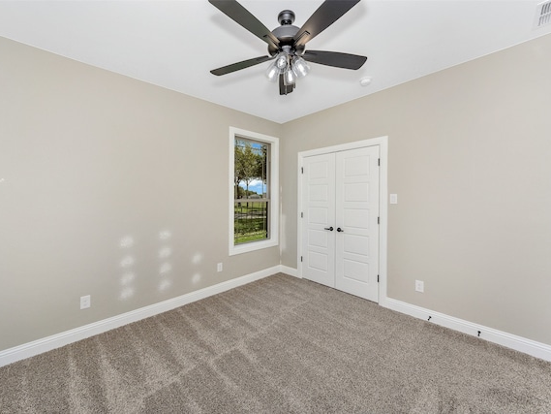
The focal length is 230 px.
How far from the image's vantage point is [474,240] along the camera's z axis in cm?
239

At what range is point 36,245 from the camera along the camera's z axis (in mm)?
1976

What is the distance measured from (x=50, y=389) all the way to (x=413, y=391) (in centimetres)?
261

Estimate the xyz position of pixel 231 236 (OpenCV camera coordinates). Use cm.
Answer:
(-68, 45, 350)

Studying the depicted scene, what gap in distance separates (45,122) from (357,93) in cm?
338

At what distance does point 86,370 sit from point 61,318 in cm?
65

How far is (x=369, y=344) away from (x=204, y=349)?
1.53 meters

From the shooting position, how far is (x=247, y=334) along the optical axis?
7.60 ft

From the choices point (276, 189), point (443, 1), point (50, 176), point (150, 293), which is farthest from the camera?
point (276, 189)

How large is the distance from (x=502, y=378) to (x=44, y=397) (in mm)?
3351

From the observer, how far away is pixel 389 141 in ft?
9.63

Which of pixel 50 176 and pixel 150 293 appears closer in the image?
pixel 50 176

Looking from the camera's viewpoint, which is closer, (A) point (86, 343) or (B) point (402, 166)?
(A) point (86, 343)

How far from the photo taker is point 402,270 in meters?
2.86

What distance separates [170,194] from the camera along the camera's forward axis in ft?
9.33

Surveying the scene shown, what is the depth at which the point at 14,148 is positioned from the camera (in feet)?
6.12

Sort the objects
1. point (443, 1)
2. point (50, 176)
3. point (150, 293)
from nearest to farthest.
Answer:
1. point (443, 1)
2. point (50, 176)
3. point (150, 293)

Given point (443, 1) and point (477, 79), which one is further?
point (477, 79)

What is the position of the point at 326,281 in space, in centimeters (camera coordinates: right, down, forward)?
(78, 115, 361)

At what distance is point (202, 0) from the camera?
156 centimetres

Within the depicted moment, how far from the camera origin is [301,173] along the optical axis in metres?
3.92

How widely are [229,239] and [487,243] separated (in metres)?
2.99

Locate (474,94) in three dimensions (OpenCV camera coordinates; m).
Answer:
(1.96, -1.11, 2.37)
